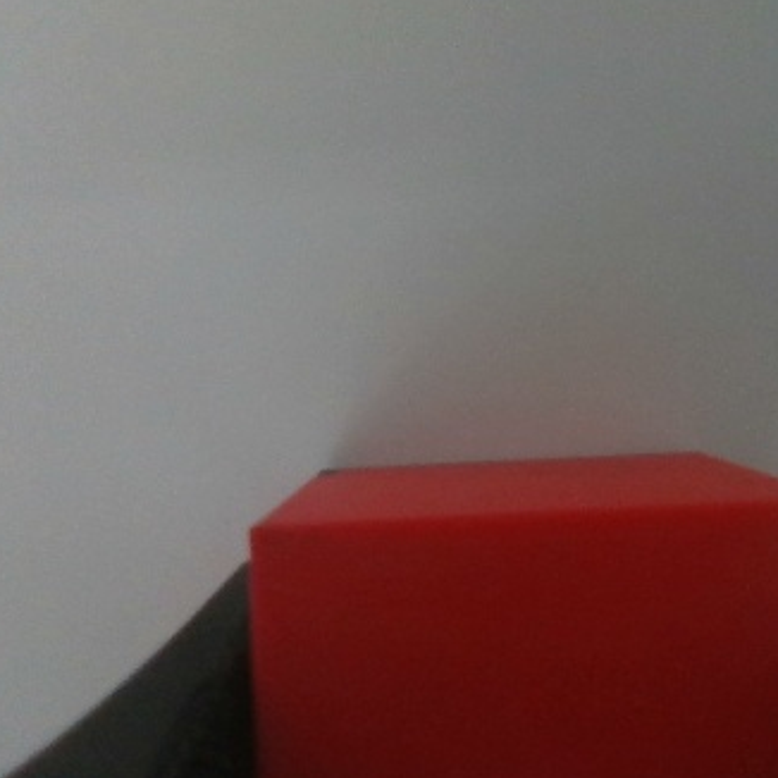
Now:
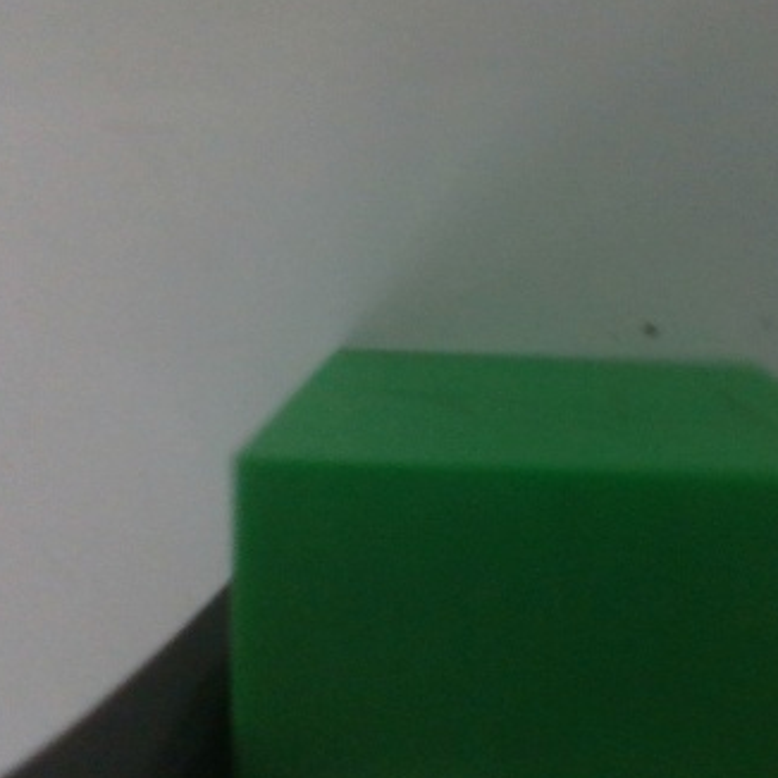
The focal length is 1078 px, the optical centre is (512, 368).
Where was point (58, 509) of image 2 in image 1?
out of view
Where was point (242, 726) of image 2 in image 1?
on the gripper
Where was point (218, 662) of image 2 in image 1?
on the gripper
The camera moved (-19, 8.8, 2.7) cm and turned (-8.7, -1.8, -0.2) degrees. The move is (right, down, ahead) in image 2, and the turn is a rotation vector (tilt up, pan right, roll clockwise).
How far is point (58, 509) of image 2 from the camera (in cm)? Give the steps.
Match in image 1: out of view, so can't triangulate
Depth by eye ≈ 14.0 cm
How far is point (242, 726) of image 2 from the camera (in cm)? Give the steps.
Match in image 1: it moves with the camera, so can't triangulate
Depth by eye ≈ 9.0 cm
